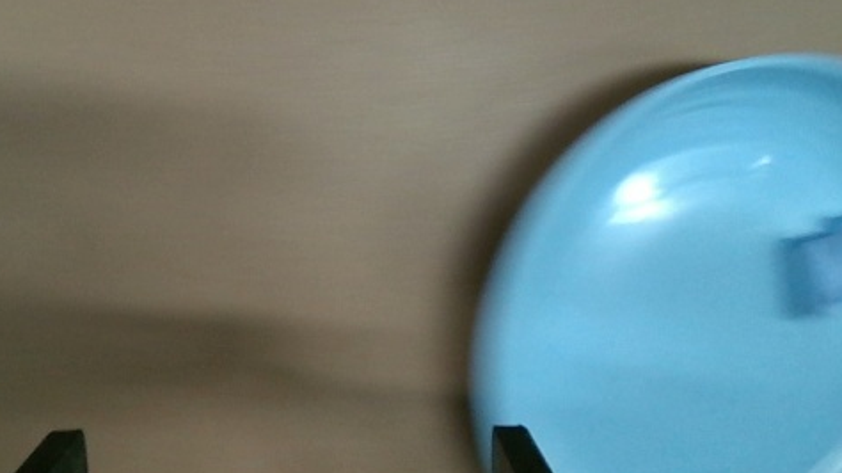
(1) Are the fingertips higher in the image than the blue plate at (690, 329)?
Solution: Nope.
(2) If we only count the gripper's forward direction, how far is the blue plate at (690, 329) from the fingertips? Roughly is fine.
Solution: The along-axis distance from the fingertips to the blue plate works out to 8 cm.
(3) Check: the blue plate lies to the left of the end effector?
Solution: nope
